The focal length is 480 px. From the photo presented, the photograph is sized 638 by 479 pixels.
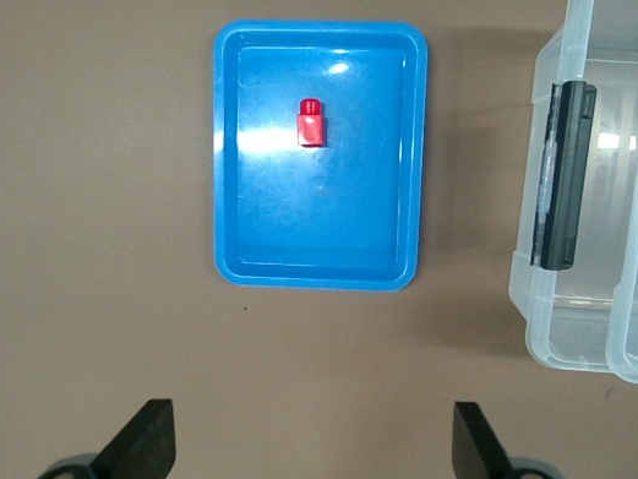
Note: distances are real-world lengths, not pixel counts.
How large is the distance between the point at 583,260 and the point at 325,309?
353mm

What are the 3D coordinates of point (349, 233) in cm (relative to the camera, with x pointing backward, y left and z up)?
(-63.7, -4.2, 0.8)

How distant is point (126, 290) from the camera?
26.68 inches

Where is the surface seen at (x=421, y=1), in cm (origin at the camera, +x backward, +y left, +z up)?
(-59.2, -12.9, 29.7)

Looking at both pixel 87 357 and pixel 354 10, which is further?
pixel 87 357

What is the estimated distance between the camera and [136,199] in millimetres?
659

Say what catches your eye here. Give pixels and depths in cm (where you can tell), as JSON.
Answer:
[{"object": "red block", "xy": [311, 123], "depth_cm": 58.8}, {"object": "blue tray", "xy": [227, 159], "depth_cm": 61.9}, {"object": "clear box", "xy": [559, 306]}]

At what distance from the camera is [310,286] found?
62.3 cm

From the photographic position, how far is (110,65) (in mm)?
638

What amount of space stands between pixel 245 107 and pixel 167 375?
394mm

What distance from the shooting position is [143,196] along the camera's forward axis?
65.8 cm

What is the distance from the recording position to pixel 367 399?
26.27 inches

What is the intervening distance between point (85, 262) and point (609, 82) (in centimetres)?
73.6

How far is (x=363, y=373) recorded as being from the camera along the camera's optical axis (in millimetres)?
662

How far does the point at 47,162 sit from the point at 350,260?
1.424 feet

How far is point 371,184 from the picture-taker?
62.5 cm

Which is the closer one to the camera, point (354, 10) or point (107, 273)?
point (354, 10)
